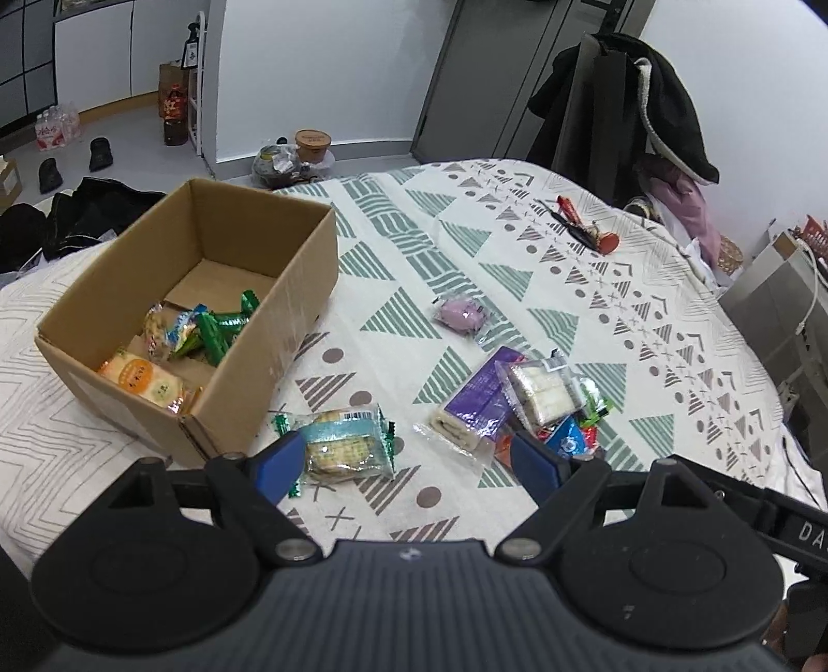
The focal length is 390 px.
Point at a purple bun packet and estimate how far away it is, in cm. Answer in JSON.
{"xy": [462, 316], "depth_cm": 37.0}
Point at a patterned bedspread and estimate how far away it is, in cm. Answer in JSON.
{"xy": [647, 310], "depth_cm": 49.4}
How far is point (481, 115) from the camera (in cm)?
134.7
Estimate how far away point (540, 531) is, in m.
0.065
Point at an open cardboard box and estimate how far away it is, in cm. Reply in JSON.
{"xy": [290, 290], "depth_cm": 24.7}
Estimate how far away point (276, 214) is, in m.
0.304
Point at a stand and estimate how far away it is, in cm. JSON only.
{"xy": [621, 104], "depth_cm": 55.3}
